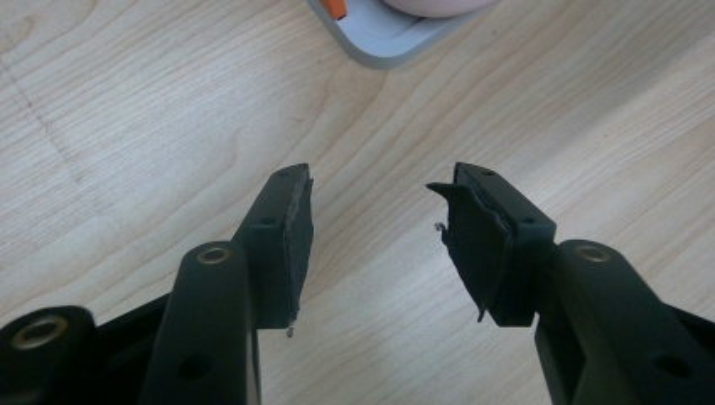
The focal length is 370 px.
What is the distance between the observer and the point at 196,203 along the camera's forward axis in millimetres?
166

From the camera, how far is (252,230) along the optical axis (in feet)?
0.264

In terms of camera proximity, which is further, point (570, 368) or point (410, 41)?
point (410, 41)

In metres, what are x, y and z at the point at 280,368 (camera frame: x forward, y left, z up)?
(0.162, 0.034, -0.074)

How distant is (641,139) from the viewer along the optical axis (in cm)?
19.5

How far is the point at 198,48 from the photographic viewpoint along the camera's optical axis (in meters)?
0.174

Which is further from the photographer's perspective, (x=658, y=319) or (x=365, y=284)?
(x=365, y=284)

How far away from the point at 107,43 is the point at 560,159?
0.229 meters

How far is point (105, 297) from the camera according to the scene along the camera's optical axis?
15.8cm

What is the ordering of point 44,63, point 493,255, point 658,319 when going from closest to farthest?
1. point 658,319
2. point 493,255
3. point 44,63

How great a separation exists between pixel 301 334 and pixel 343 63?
0.430 feet

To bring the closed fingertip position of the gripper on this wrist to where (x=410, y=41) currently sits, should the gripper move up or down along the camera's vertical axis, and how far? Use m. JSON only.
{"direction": "up", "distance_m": 0.073}

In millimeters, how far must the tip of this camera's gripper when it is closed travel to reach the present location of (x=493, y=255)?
39

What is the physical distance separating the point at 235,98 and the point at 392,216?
0.093m

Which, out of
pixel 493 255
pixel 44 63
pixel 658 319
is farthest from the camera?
pixel 44 63

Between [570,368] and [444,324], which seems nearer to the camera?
[570,368]

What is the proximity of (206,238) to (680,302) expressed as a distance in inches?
9.34

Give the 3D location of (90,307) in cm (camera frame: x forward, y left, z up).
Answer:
(15.7, 11.5, -4.5)

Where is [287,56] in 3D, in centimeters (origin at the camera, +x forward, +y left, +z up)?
(17.9, 3.4, 7.2)

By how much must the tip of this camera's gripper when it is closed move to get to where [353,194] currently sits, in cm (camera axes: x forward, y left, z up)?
(6.7, 0.7, -0.1)

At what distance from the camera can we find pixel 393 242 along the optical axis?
0.570 ft

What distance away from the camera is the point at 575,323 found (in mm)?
64

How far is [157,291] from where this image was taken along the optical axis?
0.160 metres

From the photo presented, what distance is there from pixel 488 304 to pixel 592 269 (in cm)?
2.6

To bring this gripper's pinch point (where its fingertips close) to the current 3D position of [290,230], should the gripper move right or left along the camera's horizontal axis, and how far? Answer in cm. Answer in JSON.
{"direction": "left", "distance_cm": 2.0}

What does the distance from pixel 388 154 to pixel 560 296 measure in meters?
0.118

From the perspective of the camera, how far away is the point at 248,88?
175mm
